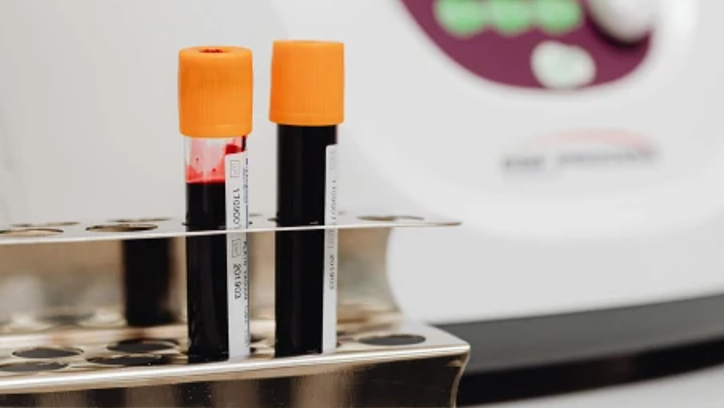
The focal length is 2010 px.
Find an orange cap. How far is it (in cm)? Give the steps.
Location: (216, 92)
Edge pixels: (214, 140), (216, 45)
Size in the image = sqrt((216 - 214)^2 + (140 - 45)^2) = 95 px
Real size: about 2.4 cm
Depth = focal length * real size / size in the image = 2010 * 2.4 / 95 = 50.8 cm
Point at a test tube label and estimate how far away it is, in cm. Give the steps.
Location: (237, 252)
Edge pixels: (237, 154), (238, 357)
Size in the image = sqrt((238 - 237)^2 + (357 - 154)^2) = 203 px
Real size: about 5.2 cm
Depth = focal length * real size / size in the image = 2010 * 5.2 / 203 = 51.5 cm
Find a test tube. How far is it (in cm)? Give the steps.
Location: (214, 196)
Edge pixels: (214, 48), (218, 359)
Size in the image = sqrt((218 - 214)^2 + (359 - 48)^2) = 311 px
Real size: about 8.0 cm
Depth = focal length * real size / size in the image = 2010 * 8.0 / 311 = 51.7 cm
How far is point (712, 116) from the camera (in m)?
0.638
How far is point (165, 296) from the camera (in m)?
0.541
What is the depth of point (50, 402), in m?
0.488
